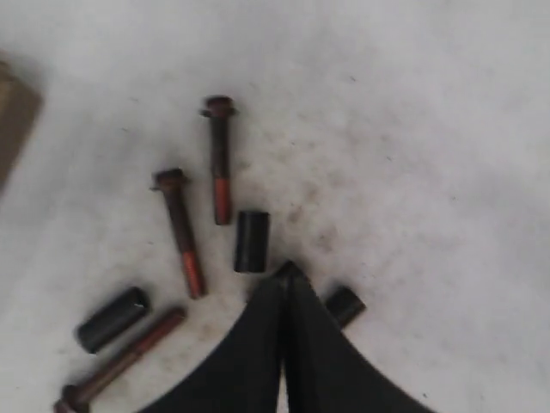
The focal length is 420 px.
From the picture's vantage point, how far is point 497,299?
0.253 metres

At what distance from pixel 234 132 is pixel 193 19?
7.1 cm

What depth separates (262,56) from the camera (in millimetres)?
251

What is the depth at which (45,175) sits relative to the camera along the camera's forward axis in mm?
231

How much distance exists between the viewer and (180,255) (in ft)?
0.746

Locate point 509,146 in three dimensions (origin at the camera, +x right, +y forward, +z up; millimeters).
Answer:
(142, 262, 25)

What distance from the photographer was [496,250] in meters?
0.255

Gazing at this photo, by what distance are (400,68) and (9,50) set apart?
22.4 centimetres

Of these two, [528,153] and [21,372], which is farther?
[528,153]

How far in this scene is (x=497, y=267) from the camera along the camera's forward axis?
254mm

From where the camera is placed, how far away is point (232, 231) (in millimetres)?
239

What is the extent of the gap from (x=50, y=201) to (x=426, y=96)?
22.4 cm

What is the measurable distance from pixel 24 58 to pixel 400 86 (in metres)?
0.216

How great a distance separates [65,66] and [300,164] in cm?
14.3

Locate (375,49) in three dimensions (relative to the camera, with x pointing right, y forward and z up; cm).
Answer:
(6.0, 25.9, 8.4)

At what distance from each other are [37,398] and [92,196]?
0.107 meters

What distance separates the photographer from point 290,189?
0.804 ft

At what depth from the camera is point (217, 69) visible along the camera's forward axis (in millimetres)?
248

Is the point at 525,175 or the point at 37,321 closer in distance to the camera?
the point at 37,321

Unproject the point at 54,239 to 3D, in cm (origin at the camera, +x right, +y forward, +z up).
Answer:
(-11.8, 22.9, -2.7)

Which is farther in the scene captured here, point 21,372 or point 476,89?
point 476,89
